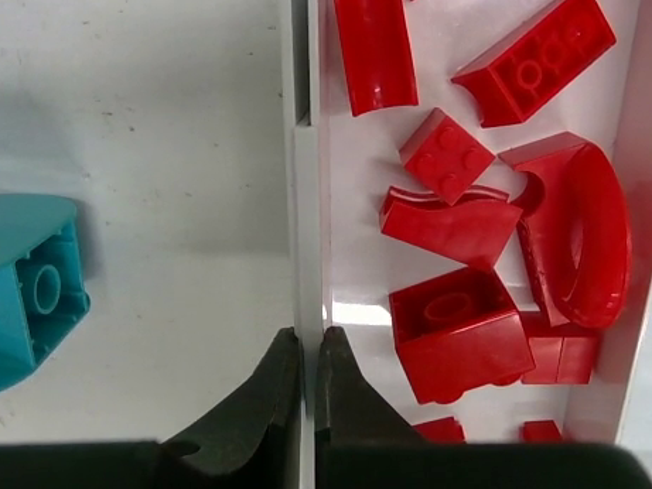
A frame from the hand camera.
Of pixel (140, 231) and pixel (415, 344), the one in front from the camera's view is pixel (415, 344).
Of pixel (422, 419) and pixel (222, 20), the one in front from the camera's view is pixel (222, 20).
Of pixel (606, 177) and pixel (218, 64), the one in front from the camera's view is pixel (606, 177).
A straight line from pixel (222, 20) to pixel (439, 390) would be 0.11 m long.
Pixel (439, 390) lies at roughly 0.15 m from the camera.
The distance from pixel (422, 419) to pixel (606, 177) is 0.10 m.
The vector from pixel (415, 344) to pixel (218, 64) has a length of 0.09 m.
